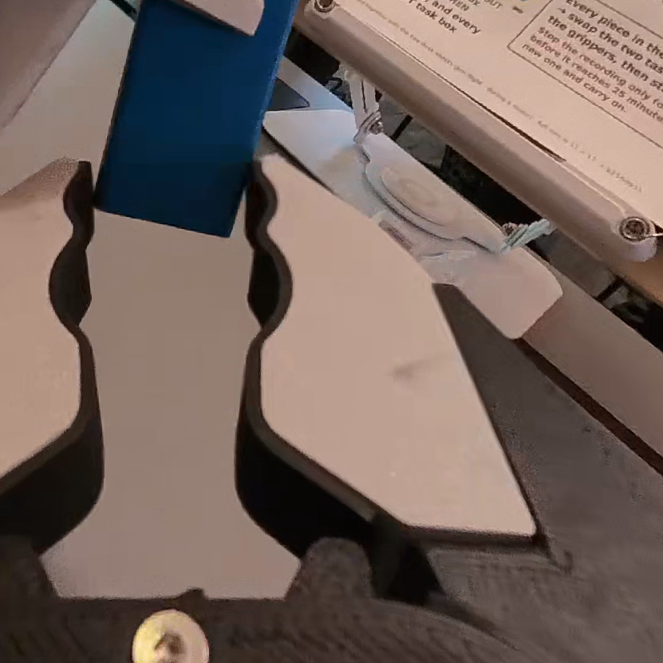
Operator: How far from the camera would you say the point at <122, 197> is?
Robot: roughly 4.7 inches
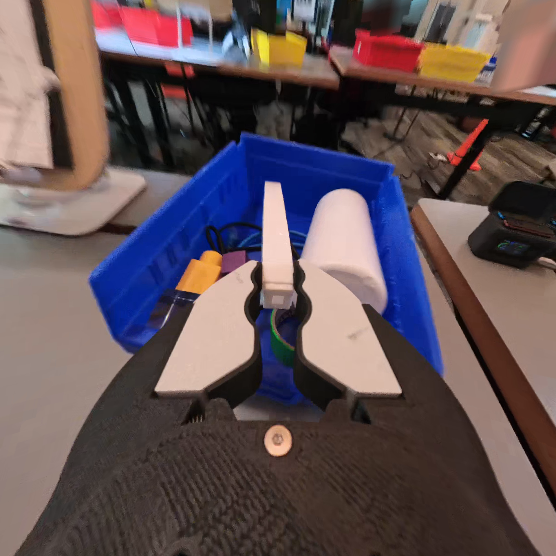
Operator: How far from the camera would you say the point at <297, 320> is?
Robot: roughly 9.9 inches
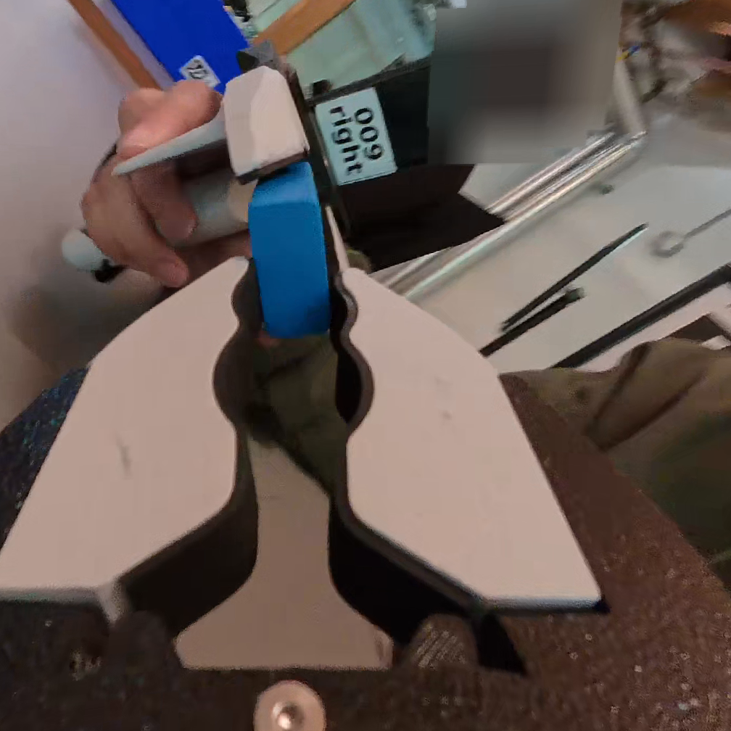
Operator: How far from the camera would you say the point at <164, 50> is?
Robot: roughly 26.3 inches
